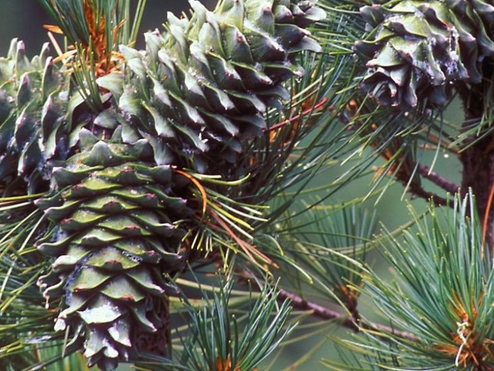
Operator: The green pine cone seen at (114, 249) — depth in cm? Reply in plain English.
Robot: It's roughly 65.3cm from the lens.
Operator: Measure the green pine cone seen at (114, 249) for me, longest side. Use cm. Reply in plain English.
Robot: About 10.6cm, I think.
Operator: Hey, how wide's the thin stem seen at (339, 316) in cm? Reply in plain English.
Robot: Approximately 0.7cm.
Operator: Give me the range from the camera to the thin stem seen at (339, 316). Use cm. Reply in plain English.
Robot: The thin stem seen at (339, 316) sits about 82.7cm away.
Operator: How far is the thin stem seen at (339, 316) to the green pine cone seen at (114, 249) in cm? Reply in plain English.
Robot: Approximately 21.6cm.
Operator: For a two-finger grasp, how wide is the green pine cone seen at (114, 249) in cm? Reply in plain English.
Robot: Somewhere near 6.7cm.
